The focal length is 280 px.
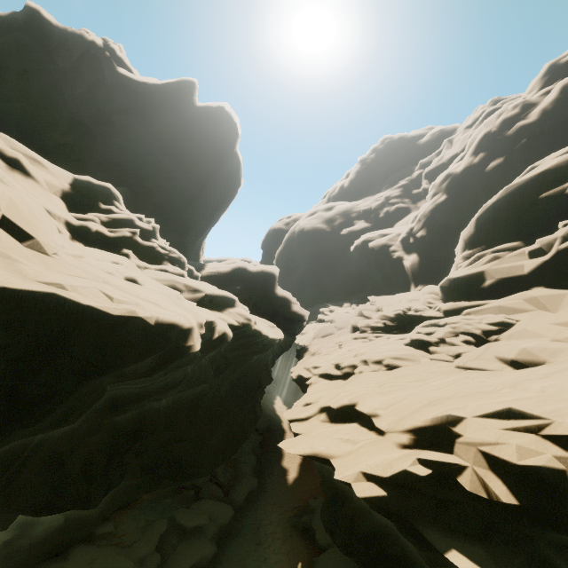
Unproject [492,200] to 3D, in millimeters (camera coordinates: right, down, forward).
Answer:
(13969, -5629, 19062)

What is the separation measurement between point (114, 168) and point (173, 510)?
107 ft

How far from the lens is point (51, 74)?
93.0 ft

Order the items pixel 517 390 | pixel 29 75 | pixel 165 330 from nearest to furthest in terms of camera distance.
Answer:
1. pixel 165 330
2. pixel 517 390
3. pixel 29 75

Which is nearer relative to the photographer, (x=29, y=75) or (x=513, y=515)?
(x=513, y=515)

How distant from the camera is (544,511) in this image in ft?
11.7

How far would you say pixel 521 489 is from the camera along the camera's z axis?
12.5 ft

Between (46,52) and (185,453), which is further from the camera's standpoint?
(46,52)

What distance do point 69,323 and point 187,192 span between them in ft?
114

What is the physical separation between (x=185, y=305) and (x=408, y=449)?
20.0 feet

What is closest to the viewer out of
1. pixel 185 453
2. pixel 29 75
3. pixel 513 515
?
pixel 513 515

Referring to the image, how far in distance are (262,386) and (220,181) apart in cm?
2846

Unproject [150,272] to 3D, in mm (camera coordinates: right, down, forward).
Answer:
(-5276, -438, 11219)

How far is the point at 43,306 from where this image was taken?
3.84m

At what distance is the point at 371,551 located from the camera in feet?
32.6

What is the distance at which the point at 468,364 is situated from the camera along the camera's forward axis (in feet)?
34.7

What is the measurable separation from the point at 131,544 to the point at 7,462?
11700mm

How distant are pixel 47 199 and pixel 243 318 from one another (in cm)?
801

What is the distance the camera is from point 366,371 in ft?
41.9

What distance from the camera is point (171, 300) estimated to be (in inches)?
283

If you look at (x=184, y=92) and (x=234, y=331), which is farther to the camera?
(x=184, y=92)

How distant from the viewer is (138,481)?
1416 cm

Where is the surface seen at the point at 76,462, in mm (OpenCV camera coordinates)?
(-6197, 5347, 8492)
